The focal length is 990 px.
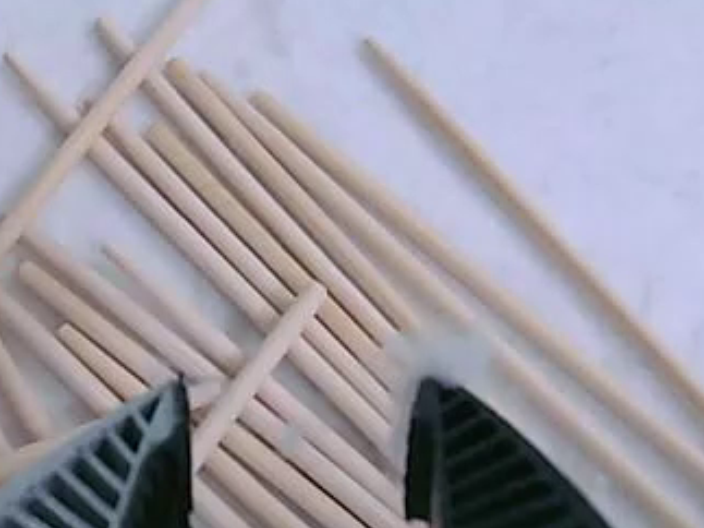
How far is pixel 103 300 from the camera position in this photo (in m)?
0.20

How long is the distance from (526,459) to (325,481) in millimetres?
86

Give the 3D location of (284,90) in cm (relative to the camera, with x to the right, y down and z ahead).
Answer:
(-1.5, -4.0, 22.5)

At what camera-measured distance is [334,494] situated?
19.8 centimetres

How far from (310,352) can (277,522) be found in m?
0.03

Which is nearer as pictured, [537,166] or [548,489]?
[548,489]

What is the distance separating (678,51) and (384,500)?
5.24 inches

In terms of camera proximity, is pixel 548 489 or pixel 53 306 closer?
pixel 548 489

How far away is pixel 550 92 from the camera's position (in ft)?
0.79

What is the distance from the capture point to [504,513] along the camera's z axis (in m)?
0.11

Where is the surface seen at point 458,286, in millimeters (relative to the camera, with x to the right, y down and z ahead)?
(23, 5, 222)

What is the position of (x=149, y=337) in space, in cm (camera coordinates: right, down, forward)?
(-4.0, 1.5, 19.6)

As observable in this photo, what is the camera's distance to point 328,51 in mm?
230

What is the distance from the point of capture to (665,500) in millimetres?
216

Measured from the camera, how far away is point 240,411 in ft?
0.64

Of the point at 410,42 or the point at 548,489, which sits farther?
the point at 410,42

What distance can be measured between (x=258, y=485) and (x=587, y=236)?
95mm

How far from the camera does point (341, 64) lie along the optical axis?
23.0 centimetres

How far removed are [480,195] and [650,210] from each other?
0.133ft

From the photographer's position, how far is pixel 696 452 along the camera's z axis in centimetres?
22.1

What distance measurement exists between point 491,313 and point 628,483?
43mm
